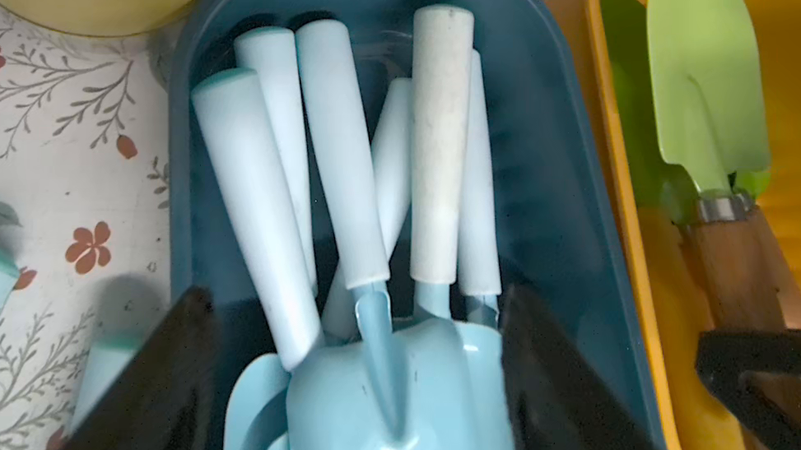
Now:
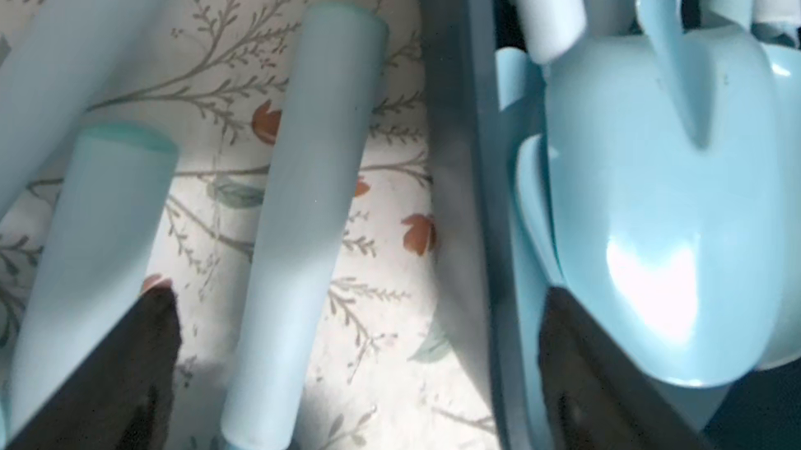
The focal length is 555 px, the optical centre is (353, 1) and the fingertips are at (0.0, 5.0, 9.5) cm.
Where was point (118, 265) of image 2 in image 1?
out of view
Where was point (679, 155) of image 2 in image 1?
out of view
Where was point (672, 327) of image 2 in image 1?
out of view
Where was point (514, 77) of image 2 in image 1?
[268, 378]
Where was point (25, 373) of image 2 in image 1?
out of view
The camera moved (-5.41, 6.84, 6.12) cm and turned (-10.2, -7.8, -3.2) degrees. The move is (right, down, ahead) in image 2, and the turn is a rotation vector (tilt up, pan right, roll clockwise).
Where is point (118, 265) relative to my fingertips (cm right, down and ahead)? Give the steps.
Same point in image 1: out of view, so can't triangulate
Depth ≈ 13.5 cm
Right of the camera ≈ -5.7 cm
Down from the camera ≈ 6.0 cm
Offset = (right, down, depth) − fingertips = (-5.7, 6.0, 13.5) − (0.0, 5.0, 9.5) = (-5.7, 1.0, 4.0) cm
Between the fingers? no
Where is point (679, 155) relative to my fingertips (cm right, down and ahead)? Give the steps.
Same point in image 1: out of view, so can't triangulate
Depth ≈ 14.1 cm
Right of the camera ≈ 8.3 cm
Down from the camera ≈ 3.7 cm
Offset = (right, down, depth) − fingertips = (8.3, 3.7, 14.1) − (0.0, 5.0, 9.5) = (8.3, -1.3, 4.6) cm
Between the fingers? no
